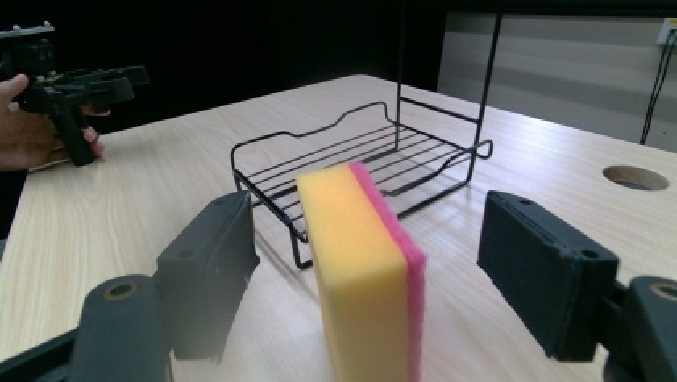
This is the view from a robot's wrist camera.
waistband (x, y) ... Waistband not found.
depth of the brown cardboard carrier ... Not in frame.
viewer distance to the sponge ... 4.0 in.
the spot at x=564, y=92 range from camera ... 48.9 in.
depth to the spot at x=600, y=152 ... 15.1 in.
